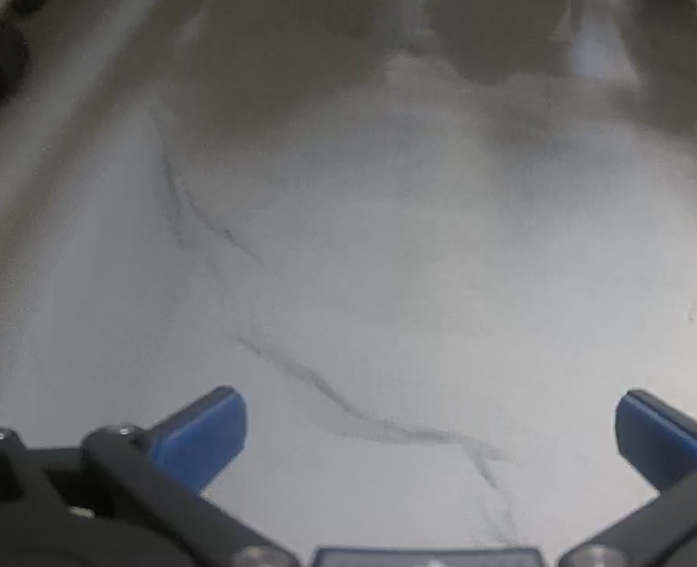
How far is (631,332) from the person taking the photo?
17.3cm

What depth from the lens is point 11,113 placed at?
0.734 ft

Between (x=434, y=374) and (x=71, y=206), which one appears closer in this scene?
(x=434, y=374)

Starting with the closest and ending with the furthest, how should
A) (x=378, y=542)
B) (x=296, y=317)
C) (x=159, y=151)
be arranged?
(x=378, y=542) < (x=296, y=317) < (x=159, y=151)

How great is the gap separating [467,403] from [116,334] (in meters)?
0.112

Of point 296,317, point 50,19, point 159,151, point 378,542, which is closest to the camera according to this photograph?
point 378,542

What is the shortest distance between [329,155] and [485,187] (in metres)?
0.059

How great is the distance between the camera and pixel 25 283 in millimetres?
183

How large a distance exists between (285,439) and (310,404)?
0.013 metres

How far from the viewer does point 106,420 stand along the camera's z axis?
161 millimetres

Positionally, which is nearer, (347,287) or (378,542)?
(378,542)

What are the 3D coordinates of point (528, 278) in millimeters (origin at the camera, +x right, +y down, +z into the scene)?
(59, -1, 183)

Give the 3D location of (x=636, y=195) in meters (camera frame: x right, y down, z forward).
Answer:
(0.111, -0.034, 0.200)

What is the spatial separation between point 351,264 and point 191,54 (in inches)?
5.18

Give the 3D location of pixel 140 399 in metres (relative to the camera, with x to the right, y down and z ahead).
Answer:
(-0.064, 0.036, 0.164)

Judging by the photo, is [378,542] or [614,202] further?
[614,202]

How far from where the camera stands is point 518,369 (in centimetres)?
16.8

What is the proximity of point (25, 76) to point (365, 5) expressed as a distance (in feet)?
0.568

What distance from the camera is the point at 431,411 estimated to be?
0.162 meters

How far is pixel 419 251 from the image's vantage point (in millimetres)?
188

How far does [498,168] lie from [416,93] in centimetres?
4.9

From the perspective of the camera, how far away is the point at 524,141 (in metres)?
0.211

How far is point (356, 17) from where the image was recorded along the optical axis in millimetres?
249
